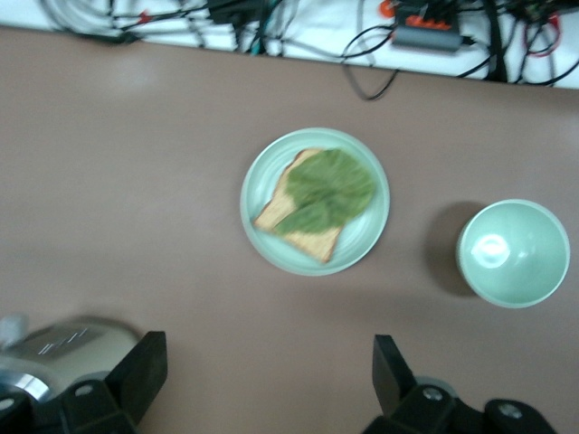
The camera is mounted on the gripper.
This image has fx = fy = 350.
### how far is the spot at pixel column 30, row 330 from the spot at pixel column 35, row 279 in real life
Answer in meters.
Approx. 0.07 meters.

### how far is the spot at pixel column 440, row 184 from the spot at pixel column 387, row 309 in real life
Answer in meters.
Approx. 0.19 meters.

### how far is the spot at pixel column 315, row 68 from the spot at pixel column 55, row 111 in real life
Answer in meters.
Approx. 0.39 meters.

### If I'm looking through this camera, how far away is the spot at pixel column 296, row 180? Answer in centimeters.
Approx. 48 centimeters.

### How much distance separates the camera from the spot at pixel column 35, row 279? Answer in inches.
Approx. 20 inches.

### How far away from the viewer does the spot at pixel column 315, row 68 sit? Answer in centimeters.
Approx. 51 centimeters.

